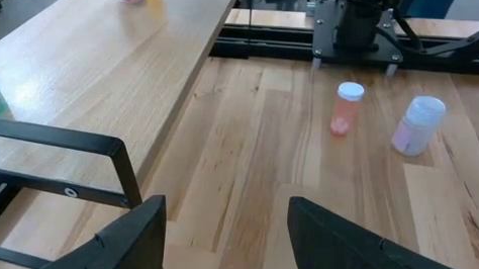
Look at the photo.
Question: Next: overall length of the pale bottle at (x=419, y=123).
A. 6.7 cm
B. 1.5 cm
C. 3.1 cm
D. 0.7 cm
Answer: A

Question: What depth does the camera see the pale bottle at (x=419, y=123) at?
A. 33.5 cm
B. 234.1 cm
C. 64.1 cm
D. 122.5 cm
Answer: A

Question: The pink bottle at (x=345, y=107) vs the bar, which is nearer the lens?
A. the bar
B. the pink bottle
Answer: A

